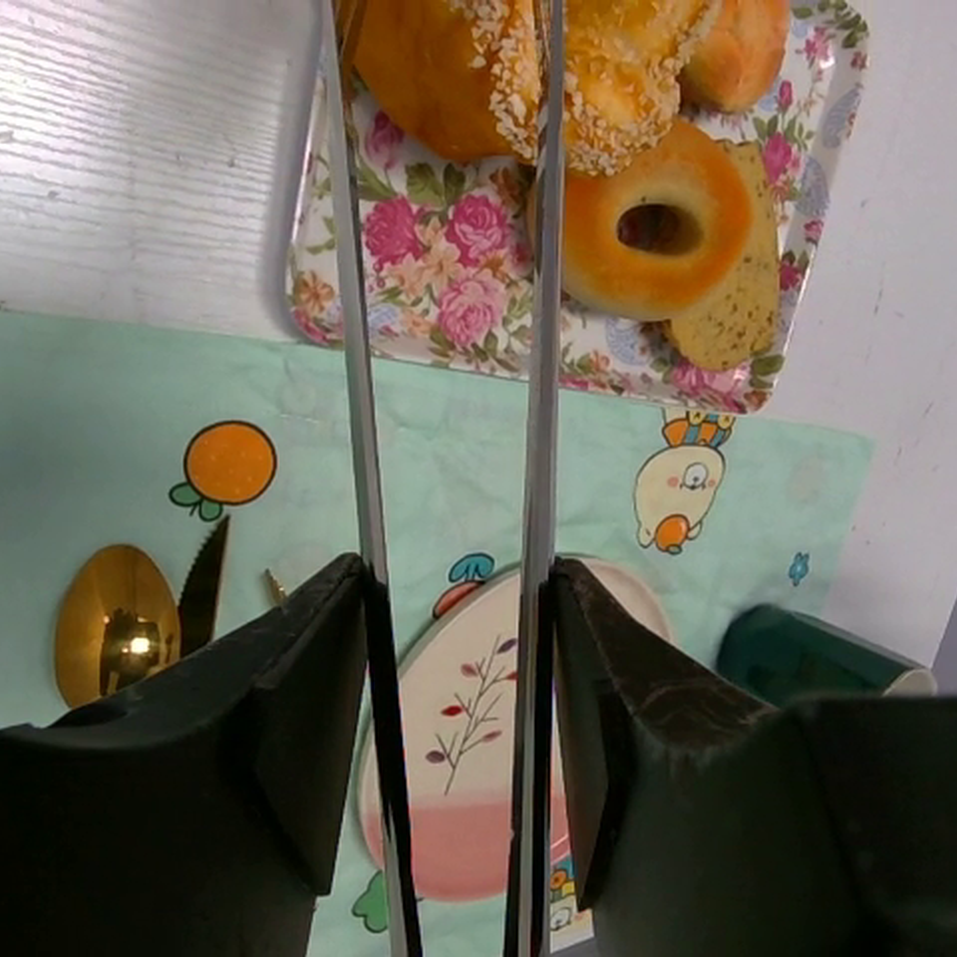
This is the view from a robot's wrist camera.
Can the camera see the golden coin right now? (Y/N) N
Point to any bread, then give the depth in centimetres. [445, 82], 24.3 cm
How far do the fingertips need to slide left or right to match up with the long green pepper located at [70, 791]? I can't tell, because I don't see any long green pepper.
